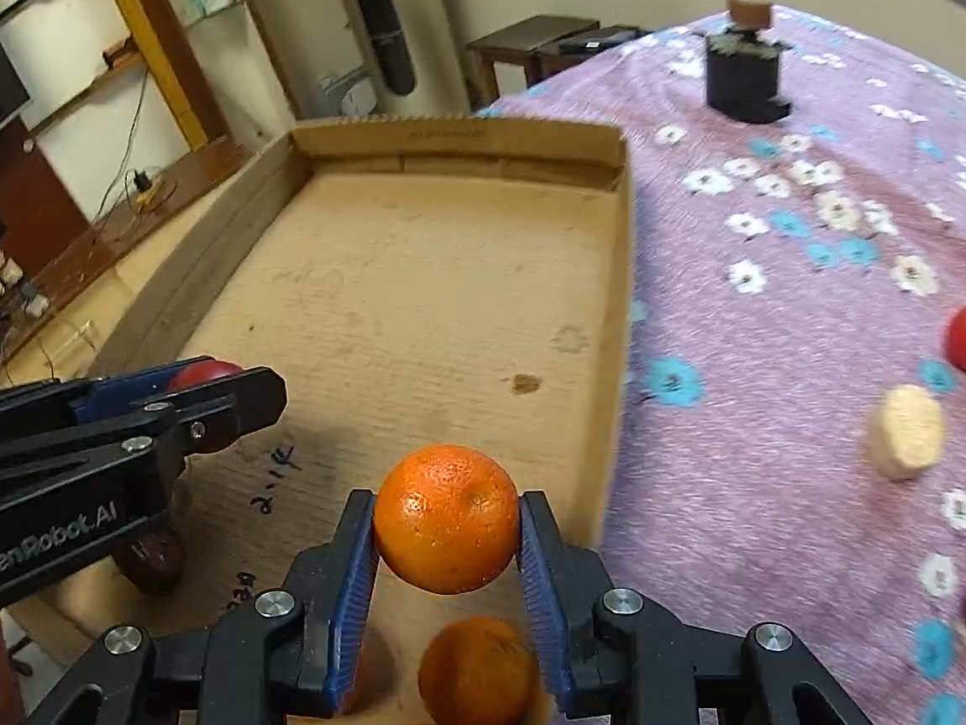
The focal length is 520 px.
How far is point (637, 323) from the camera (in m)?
0.21
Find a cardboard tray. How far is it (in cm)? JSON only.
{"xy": [432, 281], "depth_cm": 23.5}
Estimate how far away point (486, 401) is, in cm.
19.2
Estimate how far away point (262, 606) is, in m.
0.08
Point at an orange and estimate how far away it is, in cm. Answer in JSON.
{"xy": [446, 507], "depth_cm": 10.4}
